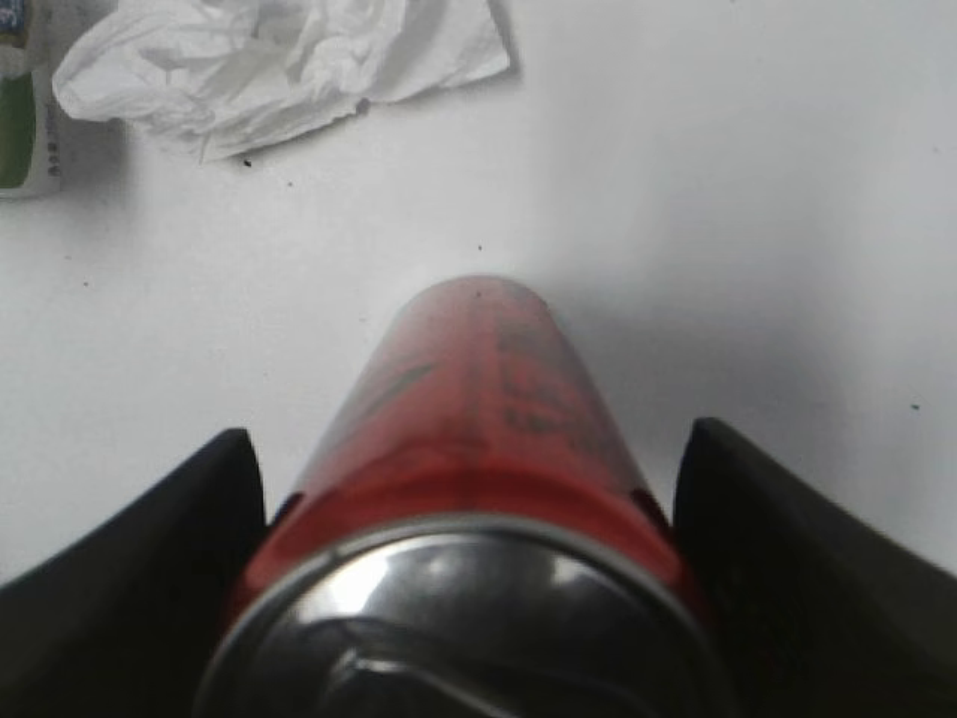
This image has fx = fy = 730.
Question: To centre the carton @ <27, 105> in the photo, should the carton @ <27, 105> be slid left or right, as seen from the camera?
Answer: right

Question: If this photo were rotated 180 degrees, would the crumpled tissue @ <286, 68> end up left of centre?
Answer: no

